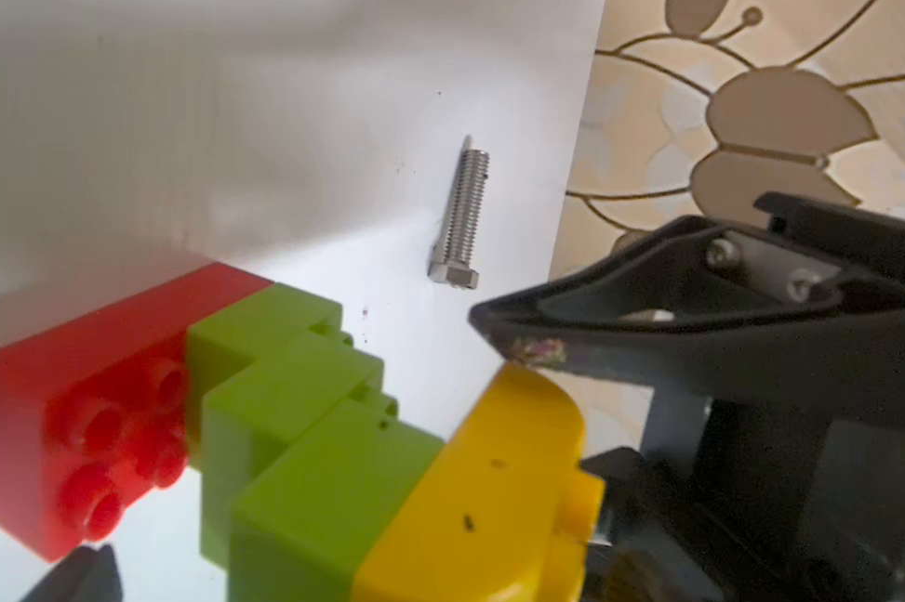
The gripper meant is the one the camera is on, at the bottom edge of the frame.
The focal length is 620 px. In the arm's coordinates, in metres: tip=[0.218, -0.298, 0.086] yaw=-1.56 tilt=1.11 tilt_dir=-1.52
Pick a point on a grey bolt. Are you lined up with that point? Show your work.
Grey bolt: pixel (448, 268)
Where the gripper would land, going straight down: (133, 471)
Error right in the image ≈ 0.190 m
Error up in the image ≈ -0.054 m (as if seen from straight overhead; perspective puts the point's pixel above the landing spot)
Image right, in the arm's axes = (cos(yaw), sin(yaw)) = (cos(-1.56), sin(-1.56)) = (0.011, -1.000)
Image up, in the arm's axes = (-sin(yaw), cos(yaw)) = (1.000, 0.011)
Move = error right × image right + error up × image up = 0.190 × (0.011, -1.000) + (-0.054) × (1.000, 0.011) = (-0.052, -0.191) m
Goal = tip + move = (0.218, -0.298) + (-0.052, -0.191) = (0.166, -0.489) m
Distance to move = √((-0.052)² + (-0.191)²) = 0.198 m
Lined up (within 0.02 m)? 0.198 ≥ 0.02, so no
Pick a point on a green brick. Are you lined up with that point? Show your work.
Green brick: pixel (318, 509)
Where the gripper would land, going straight down: (133, 471)
Error right in the image ≈ -0.007 m (as if seen from straight overhead; perspective puts the point's pixel right of the landing spot)
Error up in the image ≈ 0.020 m (as if seen from straight overhead; perspective puts the point's pixel below the landing spot)
Image right, in the arm's axes = (cos(yaw), sin(yaw)) = (cos(-1.56), sin(-1.56)) = (0.011, -1.000)
Image up, in the arm's axes = (-sin(yaw), cos(yaw)) = (1.000, 0.011)
Move = error right × image right + error up × image up = -0.007 × (0.011, -1.000) + 0.020 × (1.000, 0.011) = (0.020, 0.007) m
Goal = tip + move = (0.218, -0.298) + (0.020, 0.007) = (0.238, -0.291) m
Distance to move = √(0.020² + 0.007²) = 0.021 m
Lined up (within 0.02 m)? 0.021 ≥ 0.02, so no
